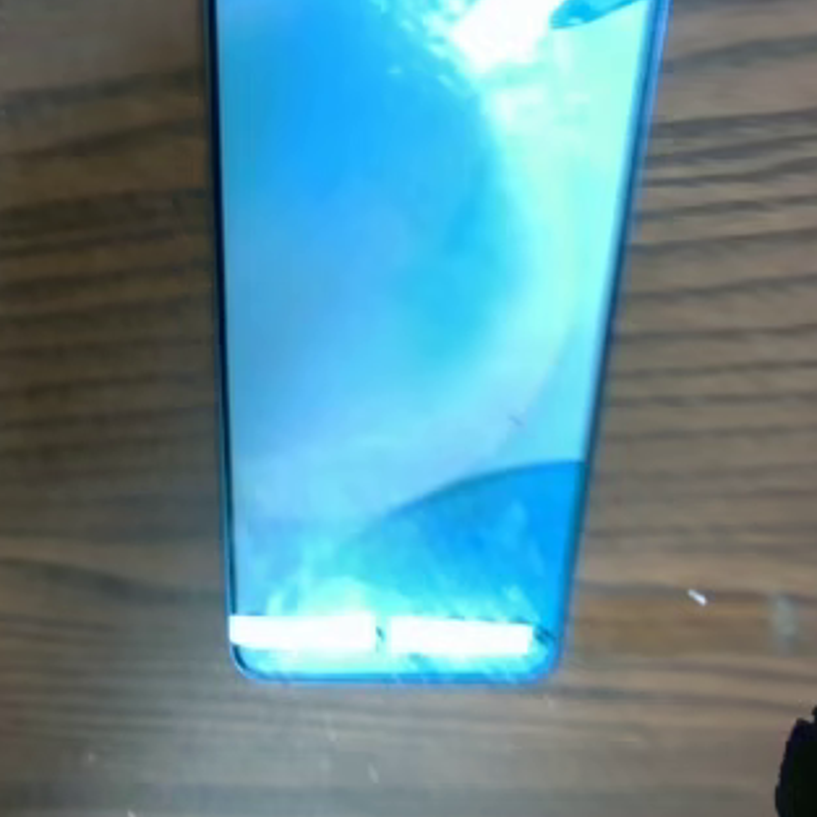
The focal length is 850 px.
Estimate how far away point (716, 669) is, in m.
0.21
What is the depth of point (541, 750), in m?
0.22
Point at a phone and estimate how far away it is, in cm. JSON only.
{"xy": [429, 110], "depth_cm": 14.5}
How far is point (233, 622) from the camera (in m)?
0.19
